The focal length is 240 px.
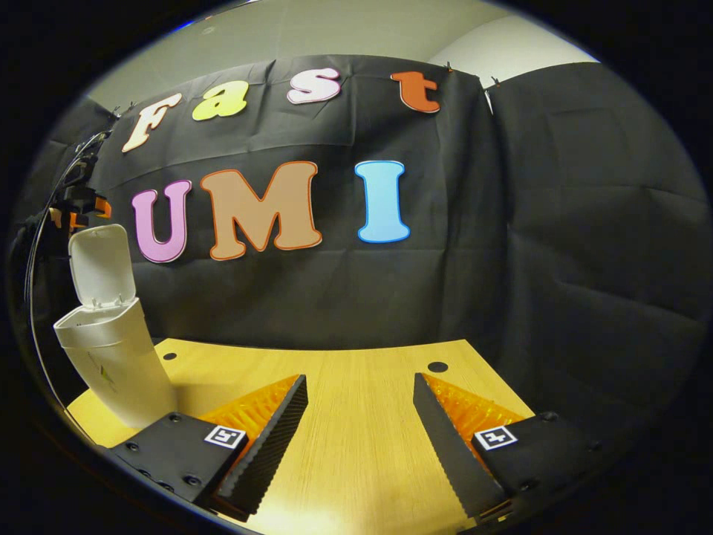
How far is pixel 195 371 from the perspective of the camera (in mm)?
526

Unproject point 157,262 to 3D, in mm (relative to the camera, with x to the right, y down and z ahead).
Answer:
(-690, -42, 642)

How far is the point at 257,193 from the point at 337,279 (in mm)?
399

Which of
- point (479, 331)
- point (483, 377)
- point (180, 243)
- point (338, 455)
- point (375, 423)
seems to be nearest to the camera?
point (338, 455)

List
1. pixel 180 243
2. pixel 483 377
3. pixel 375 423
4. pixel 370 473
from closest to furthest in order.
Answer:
1. pixel 370 473
2. pixel 375 423
3. pixel 483 377
4. pixel 180 243

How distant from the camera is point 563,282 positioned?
21.87 inches

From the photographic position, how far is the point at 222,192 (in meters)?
0.667

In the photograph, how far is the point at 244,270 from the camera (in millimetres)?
718

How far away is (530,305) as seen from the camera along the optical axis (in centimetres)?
68.9

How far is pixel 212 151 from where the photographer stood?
63.7 centimetres

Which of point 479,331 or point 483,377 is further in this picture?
point 479,331

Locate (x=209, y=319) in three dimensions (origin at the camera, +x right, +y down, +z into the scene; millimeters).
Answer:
(-516, 195, 727)

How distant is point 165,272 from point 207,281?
180mm

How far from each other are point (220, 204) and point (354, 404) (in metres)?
0.743

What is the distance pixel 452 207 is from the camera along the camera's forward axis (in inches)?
29.14

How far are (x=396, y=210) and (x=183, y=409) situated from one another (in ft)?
2.764

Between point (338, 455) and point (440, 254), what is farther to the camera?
point (440, 254)

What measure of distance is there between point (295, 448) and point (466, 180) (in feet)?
3.092

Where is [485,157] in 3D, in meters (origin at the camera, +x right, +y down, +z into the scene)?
(0.458, -0.461, 0.714)

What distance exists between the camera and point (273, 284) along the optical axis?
28.89 inches

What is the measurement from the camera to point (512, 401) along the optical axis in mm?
368

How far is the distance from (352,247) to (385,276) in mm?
147
